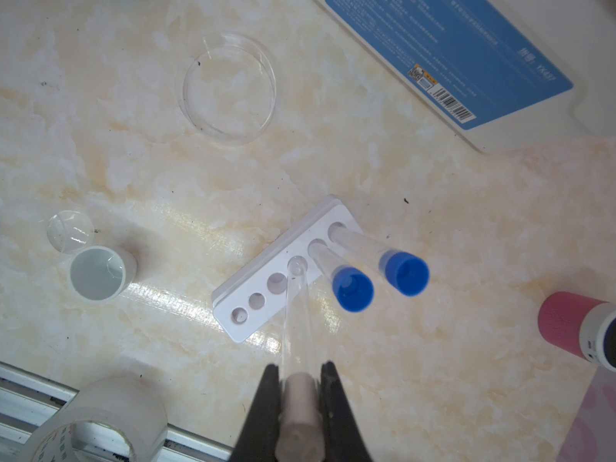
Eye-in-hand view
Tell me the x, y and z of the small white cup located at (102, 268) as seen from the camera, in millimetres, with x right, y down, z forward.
-170, 30, 227
